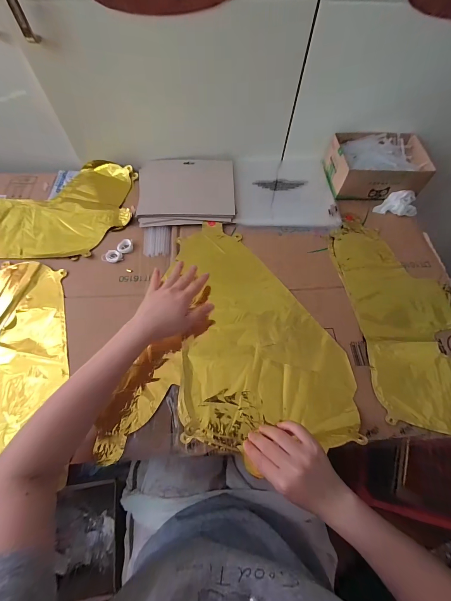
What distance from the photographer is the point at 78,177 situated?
600mm

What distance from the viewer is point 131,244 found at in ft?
1.670

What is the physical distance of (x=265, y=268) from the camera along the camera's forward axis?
0.493m

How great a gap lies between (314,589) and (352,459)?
384 mm

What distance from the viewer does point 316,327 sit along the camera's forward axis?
451 millimetres

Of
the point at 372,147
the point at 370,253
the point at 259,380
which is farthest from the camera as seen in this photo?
the point at 372,147

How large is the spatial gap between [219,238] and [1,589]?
19.37 inches

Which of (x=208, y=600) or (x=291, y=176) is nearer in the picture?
(x=208, y=600)

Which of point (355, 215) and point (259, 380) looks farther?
point (355, 215)

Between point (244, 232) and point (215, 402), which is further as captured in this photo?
point (244, 232)

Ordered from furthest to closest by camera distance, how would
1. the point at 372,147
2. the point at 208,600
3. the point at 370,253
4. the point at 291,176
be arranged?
the point at 291,176 > the point at 372,147 > the point at 370,253 > the point at 208,600

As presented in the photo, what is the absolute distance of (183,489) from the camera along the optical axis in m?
0.466

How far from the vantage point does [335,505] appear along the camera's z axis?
320 mm

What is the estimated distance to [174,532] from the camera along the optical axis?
1.343 feet

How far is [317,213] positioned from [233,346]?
1.377 feet

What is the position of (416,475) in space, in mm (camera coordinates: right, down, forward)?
(531, 487, 743)

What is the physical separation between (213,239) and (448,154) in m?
0.656

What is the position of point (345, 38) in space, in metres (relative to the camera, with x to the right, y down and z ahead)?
(0.207, -0.455, 0.463)

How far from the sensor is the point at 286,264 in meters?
0.503

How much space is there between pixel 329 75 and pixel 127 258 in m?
0.518

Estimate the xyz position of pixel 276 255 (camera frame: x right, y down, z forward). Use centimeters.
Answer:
(9.8, -8.6, 51.2)

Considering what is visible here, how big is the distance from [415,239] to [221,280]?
1.325 ft

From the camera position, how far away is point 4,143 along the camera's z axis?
0.882 meters
